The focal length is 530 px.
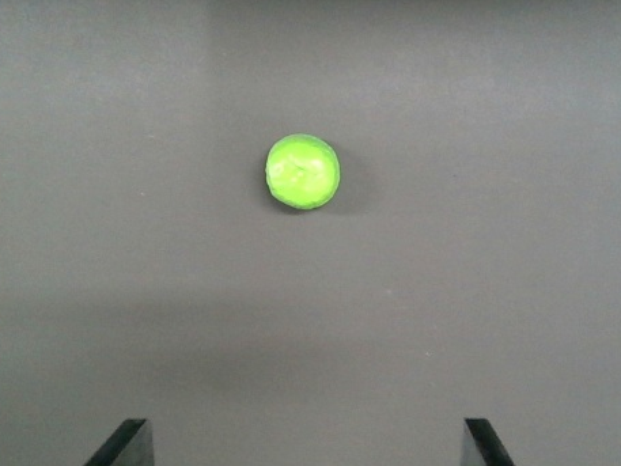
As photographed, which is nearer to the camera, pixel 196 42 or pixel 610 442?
pixel 196 42

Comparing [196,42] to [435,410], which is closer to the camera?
[196,42]

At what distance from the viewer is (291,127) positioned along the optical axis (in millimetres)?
561

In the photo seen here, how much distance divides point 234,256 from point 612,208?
16.38 inches

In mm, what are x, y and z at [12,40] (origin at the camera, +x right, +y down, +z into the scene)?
(-307, -199, 559)

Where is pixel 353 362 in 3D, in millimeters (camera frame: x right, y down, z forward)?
(50, 148, 596)

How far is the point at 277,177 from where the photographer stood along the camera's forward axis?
1.653ft

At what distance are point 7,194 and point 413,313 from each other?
18.28 inches

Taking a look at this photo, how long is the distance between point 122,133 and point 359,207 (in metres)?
0.263

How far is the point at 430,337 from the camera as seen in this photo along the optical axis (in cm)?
58.8

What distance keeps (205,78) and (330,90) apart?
13.1cm

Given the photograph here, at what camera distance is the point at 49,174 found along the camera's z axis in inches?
22.75

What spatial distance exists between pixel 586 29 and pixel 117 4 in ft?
1.578

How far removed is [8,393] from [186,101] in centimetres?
39.9

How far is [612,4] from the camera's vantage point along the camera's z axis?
0.529m

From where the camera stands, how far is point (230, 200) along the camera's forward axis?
574mm

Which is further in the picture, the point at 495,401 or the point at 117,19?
the point at 495,401

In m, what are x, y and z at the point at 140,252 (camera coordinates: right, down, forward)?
(-0.187, 0.021, 0.586)

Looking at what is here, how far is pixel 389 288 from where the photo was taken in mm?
582

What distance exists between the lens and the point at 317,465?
0.616m

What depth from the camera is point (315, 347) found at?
1.952 feet
